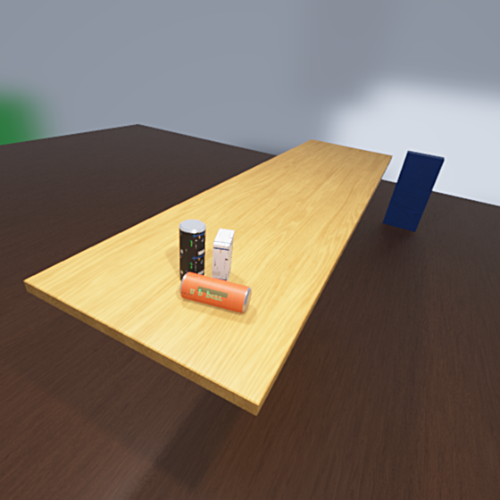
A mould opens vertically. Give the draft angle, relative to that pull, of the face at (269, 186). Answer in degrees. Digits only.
90
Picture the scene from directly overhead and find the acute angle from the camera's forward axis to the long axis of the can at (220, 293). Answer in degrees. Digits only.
79
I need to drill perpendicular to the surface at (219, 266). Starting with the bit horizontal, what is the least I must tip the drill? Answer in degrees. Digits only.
0
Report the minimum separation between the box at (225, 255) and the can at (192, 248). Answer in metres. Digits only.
0.02
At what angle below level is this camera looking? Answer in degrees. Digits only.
31
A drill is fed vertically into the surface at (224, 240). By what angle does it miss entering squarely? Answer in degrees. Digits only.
1
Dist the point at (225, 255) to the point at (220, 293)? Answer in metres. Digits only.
0.08
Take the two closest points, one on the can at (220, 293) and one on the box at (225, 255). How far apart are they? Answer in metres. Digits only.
0.02
